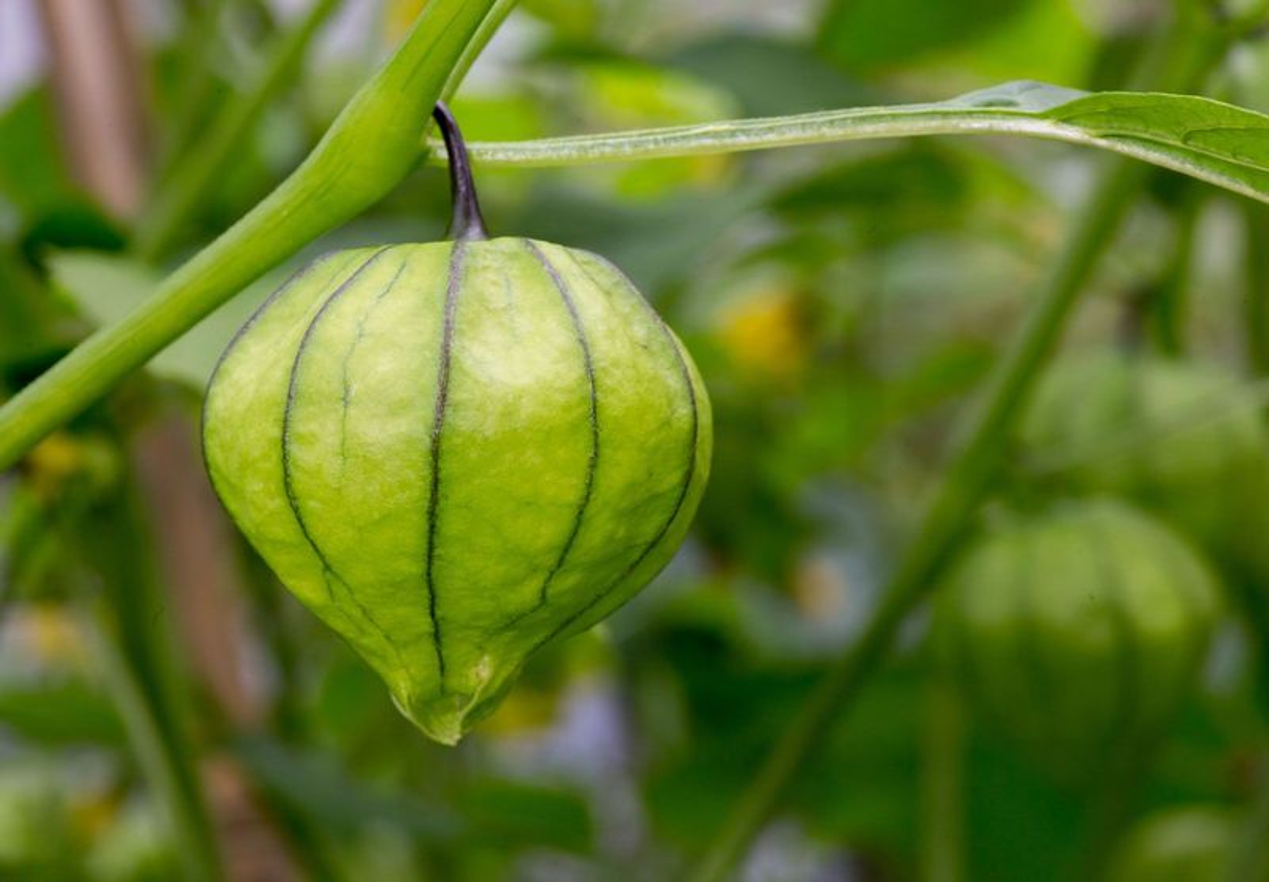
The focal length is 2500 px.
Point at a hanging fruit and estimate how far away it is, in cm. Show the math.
Pixel: (460, 449)
Edge pixels: (208, 444), (708, 459)
Size in the image = sqrt((708 - 208)**2 + (459 - 444)**2) = 500 px
Real size ~ 4.4 cm
Distance from the camera = focal length * real size / size in the image = 2500 * 4.4 / 500 = 22.0 cm
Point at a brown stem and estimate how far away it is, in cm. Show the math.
Pixel: (460, 181)
Edge pixels: (443, 102), (473, 240)
Size in the image = sqrt((473 - 443)**2 + (240 - 102)**2) = 141 px
Real size ~ 1.3 cm
Distance from the camera = focal length * real size / size in the image = 2500 * 1.3 / 141 = 23.0 cm
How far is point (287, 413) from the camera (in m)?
0.220
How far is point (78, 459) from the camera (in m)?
0.337
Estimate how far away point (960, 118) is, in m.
0.223
